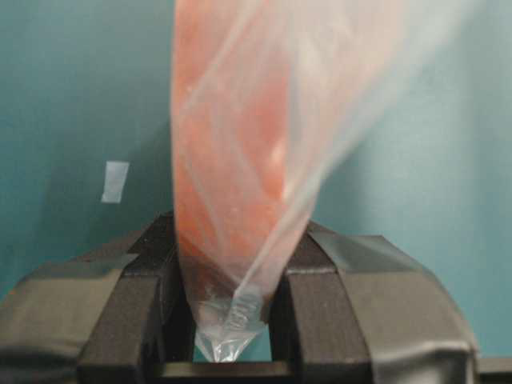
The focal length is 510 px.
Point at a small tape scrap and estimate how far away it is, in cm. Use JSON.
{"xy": [114, 181], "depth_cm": 15.6}
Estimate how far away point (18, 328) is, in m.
0.07
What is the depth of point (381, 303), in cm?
7.8
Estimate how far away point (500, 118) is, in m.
0.17
